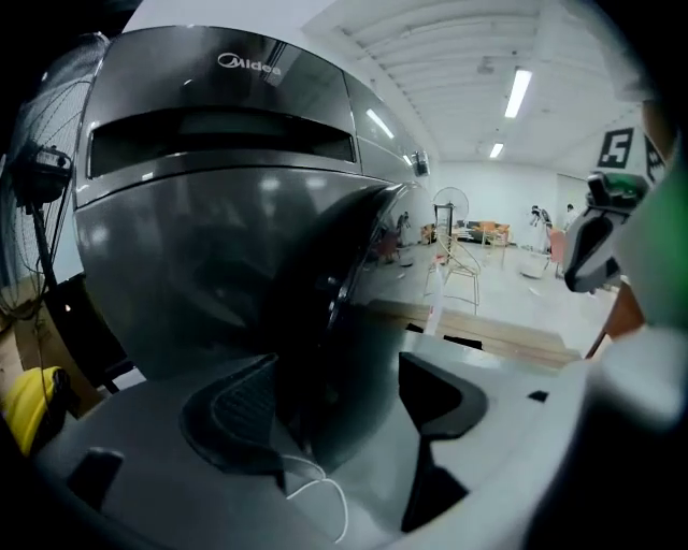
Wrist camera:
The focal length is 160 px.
Which one is more distant from the lens: the surface at (331, 181) or the surface at (492, 251)? Reply in plain English.
Comparing the surface at (331, 181) with the surface at (492, 251), the object at greater depth is the surface at (492, 251).
distance from camera to the surface at (447, 164) (meters)? A rough figure will do. Reply in plain English.
The distance from the camera to the surface at (447, 164) is 4.5 meters.
Give the depth of the surface at (428, 347) relative to the camera. (in meters) A rough figure will do. Reply in plain English.
Relative to the camera, the surface at (428, 347) sits at a depth of 0.8 meters.
